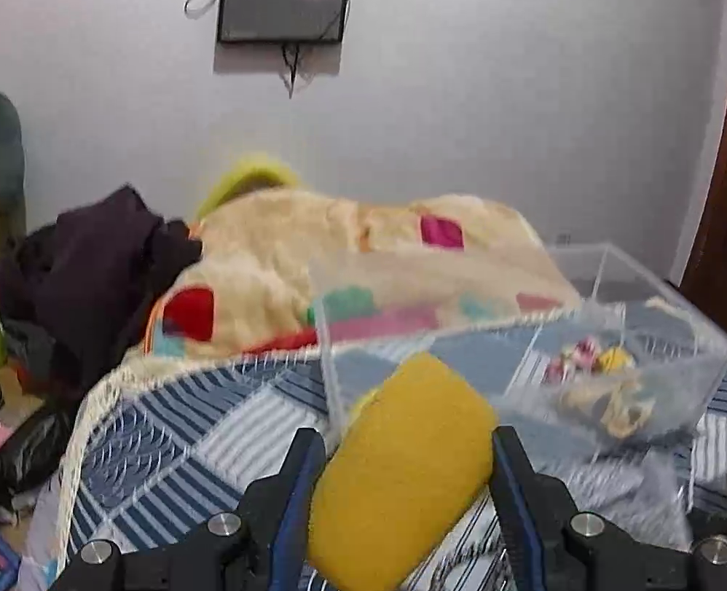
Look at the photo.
Query: What is the depth value of the bed at (x=175, y=439)? A rough figure will do. Don't use digits.
Result: Eleven inches.
Query: What is the depth value of the yellow sponge at (x=401, y=483)? A rough figure will do. Don't use digits.
Result: Four inches.
Query: What is the depth value of the surface at (x=486, y=80)? A rough figure will do. Don't use digits.
Result: Fifty-eight inches.
Query: What is the depth value of the surface at (x=97, y=390)? A rough figure will do. Don't use digits.
Result: Thirteen inches.
Query: What is the depth value of the surface at (x=442, y=12)? A rough figure will do. Don't use digits.
Result: Fifty-two inches.
Query: What is the depth value of the surface at (x=70, y=343)? A rough figure will do. Don't use digits.
Result: Twenty-one inches.
Query: If you measured straight from the yellow sponge at (x=401, y=483) to the surface at (x=40, y=454) with a ruler, what would you get? A rough figure will do. Don't use digits.
Result: Twenty-three inches.
